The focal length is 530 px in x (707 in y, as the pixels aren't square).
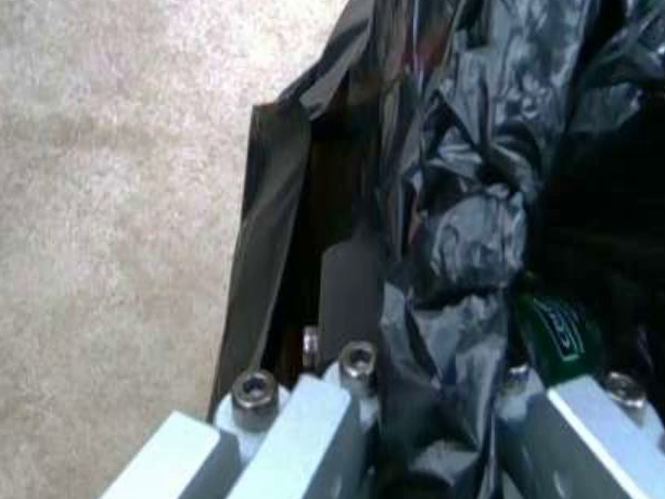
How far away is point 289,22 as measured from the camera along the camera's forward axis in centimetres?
67.9

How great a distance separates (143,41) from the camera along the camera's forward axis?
0.580 metres

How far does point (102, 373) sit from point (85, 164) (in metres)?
0.154

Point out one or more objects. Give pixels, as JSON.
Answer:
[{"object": "green-labelled bottle", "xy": [559, 334]}, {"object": "bag", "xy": [481, 170]}]

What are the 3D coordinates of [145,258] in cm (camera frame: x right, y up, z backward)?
(-17.3, -0.6, -49.9)

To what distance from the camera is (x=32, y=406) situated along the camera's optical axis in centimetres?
42.4

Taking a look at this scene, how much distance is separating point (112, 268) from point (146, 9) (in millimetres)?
244

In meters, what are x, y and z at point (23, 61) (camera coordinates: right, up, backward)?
(-0.298, 0.136, -0.516)

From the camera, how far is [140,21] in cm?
58.7

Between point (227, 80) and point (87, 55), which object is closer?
point (87, 55)

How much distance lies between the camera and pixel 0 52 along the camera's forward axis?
0.511 metres

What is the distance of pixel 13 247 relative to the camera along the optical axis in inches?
17.91

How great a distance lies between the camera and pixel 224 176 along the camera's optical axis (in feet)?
1.847

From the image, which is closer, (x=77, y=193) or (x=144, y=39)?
(x=77, y=193)

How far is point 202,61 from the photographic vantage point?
602 millimetres

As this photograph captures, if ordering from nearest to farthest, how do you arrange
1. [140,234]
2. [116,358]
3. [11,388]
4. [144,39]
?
[11,388]
[116,358]
[140,234]
[144,39]

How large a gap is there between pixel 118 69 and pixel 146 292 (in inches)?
7.47

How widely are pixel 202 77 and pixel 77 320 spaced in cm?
24.5
